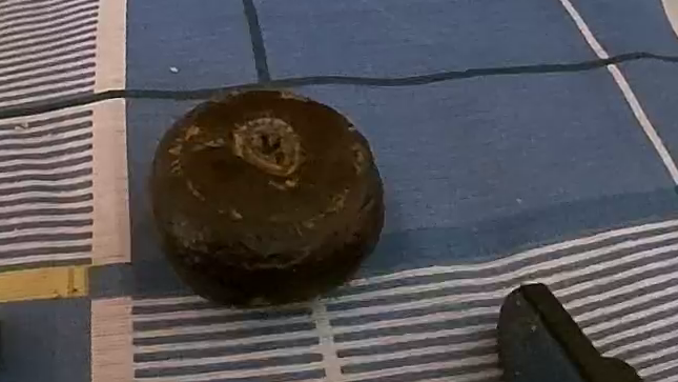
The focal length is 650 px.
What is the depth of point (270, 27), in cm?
16.7
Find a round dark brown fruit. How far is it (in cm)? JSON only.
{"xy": [262, 183], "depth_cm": 10.7}
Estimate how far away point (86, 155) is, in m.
0.138
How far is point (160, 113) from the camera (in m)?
0.147
